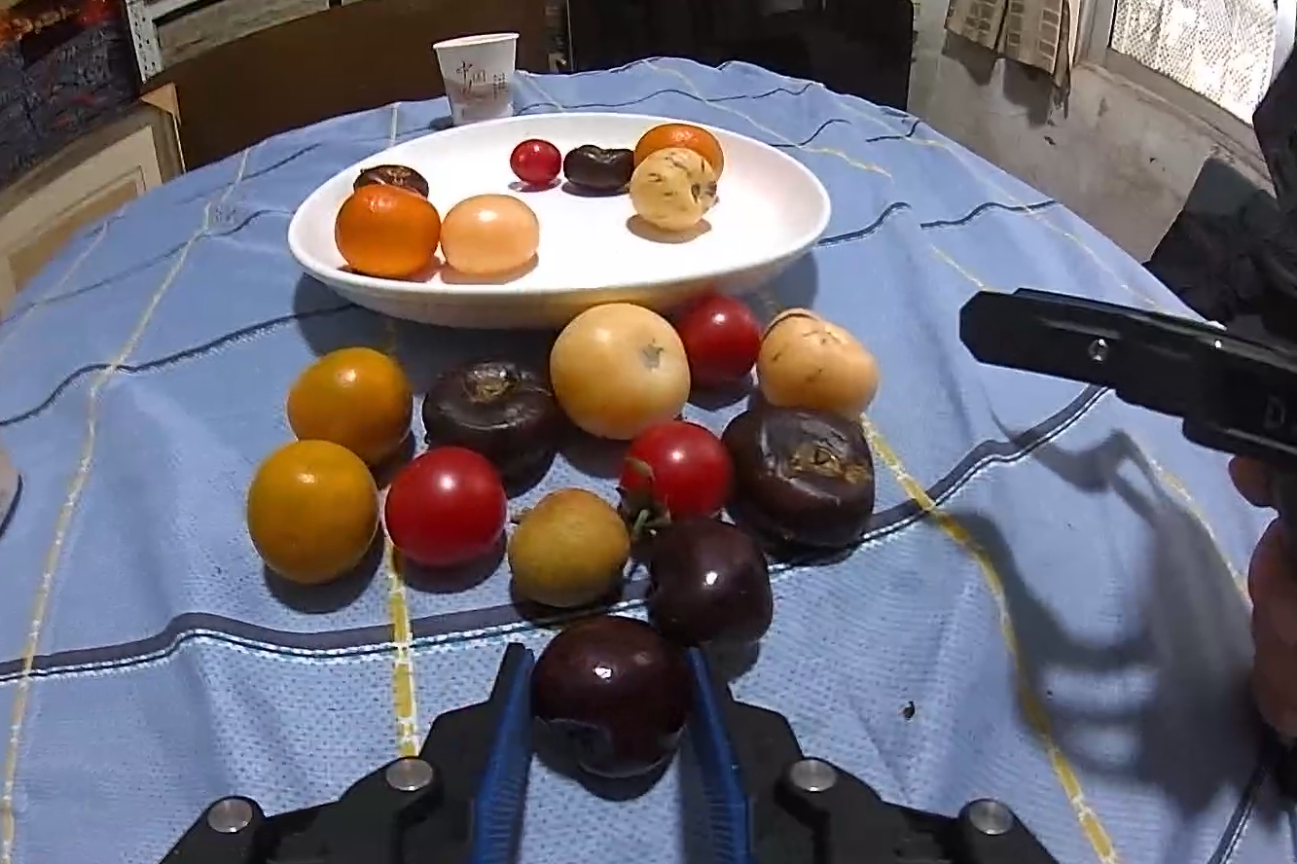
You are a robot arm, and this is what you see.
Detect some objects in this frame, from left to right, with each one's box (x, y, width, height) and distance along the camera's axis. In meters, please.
1. pale orange round fruit: [246, 441, 132, 143], 0.134 m
2. pale orange round fruit: [286, 347, 127, 119], 0.158 m
3. white oval plate: [288, 113, 543, 215], 0.268 m
4. pale orange round fruit: [335, 184, 106, 95], 0.208 m
5. red cherry tomato: [383, 447, 124, 120], 0.142 m
6. white paper cup: [434, 32, 84, 93], 0.381 m
7. yellow-brown round fruit: [507, 488, 123, 120], 0.137 m
8. red cherry tomato: [510, 139, 52, 48], 0.285 m
9. brown water chestnut: [531, 616, 159, 162], 0.110 m
10. yellow-brown round fruit: [549, 303, 142, 138], 0.162 m
11. red cherry tomato: [619, 420, 114, 100], 0.147 m
12. yellow-brown round fruit: [630, 147, 87, 85], 0.237 m
13. pale orange round fruit: [633, 123, 91, 54], 0.260 m
14. red cherry tomato: [675, 293, 88, 95], 0.183 m
15. yellow-brown round fruit: [757, 309, 123, 110], 0.166 m

